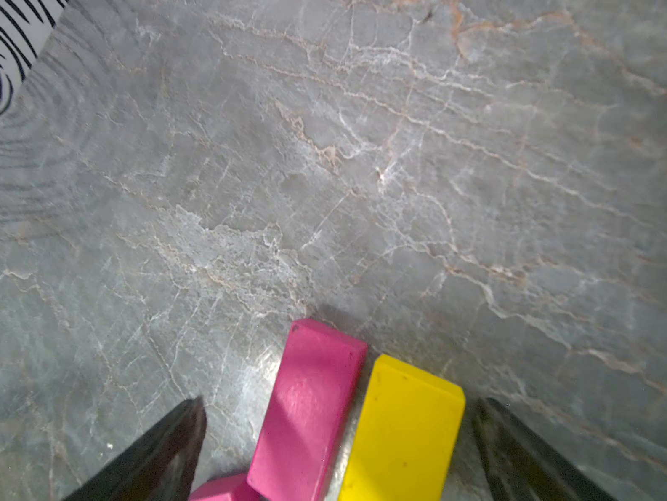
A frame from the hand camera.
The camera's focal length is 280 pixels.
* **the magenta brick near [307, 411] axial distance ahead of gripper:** 7 mm
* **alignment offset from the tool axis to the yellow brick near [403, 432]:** right 20 mm / down 4 mm
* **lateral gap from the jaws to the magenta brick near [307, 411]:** left 13 mm
